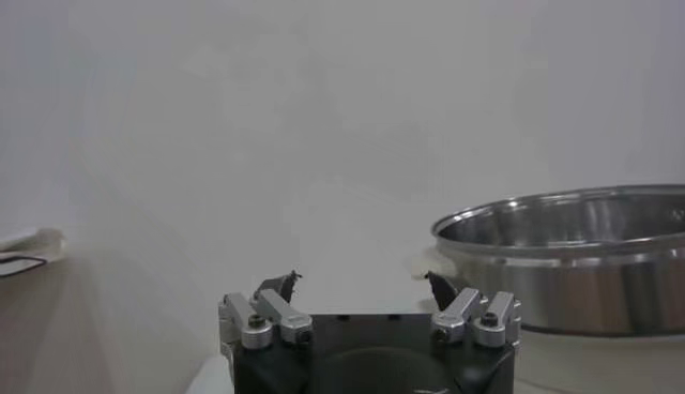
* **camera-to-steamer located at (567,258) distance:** 0.28 m.
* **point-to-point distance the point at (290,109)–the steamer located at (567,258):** 0.50 m.
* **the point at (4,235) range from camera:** 0.59 m.
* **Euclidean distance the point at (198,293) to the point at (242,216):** 0.17 m.
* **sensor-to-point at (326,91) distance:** 0.65 m.
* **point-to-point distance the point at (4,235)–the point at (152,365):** 0.34 m.
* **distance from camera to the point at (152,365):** 0.66 m.
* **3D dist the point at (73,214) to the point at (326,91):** 0.50 m.
